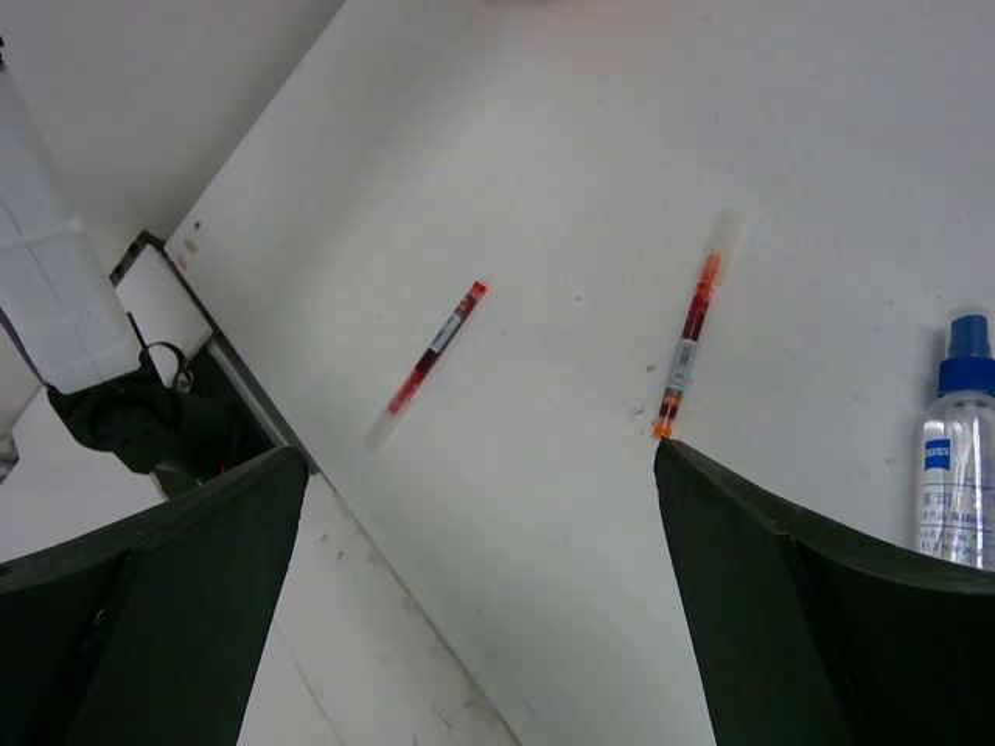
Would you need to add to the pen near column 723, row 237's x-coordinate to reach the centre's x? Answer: no
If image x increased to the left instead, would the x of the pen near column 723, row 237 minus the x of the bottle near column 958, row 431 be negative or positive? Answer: positive
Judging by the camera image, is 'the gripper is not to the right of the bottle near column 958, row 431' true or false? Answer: true
